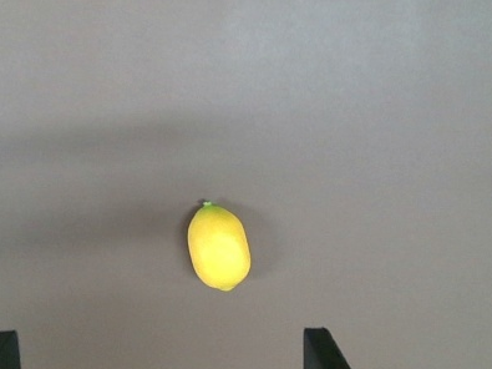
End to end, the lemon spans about 0.088 m.
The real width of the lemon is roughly 0.057 m.
